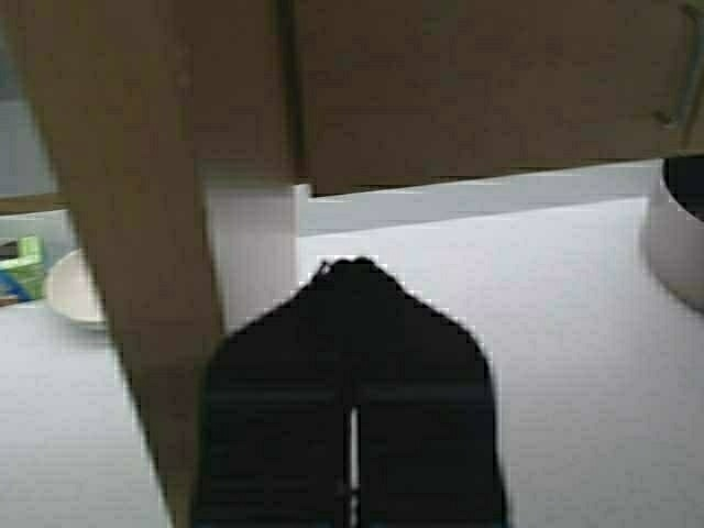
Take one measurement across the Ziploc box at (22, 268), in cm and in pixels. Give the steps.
Real size ≈ 8.1 cm
Endpoints: (22, 238), (22, 301)
Size in pixels = 301 − 238 = 63 px
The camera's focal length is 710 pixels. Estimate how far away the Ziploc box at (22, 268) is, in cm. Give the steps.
Depth = focal length × real size ÷ size in pixels = 710 × 8.1 ÷ 63 = 91.3 cm
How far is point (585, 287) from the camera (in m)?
0.984
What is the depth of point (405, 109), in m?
0.566
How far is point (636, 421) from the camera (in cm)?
81.8
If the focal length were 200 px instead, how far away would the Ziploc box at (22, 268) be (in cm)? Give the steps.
Depth = focal length × real size ÷ size in pixels = 200 × 8.1 ÷ 63 = 25.7 cm
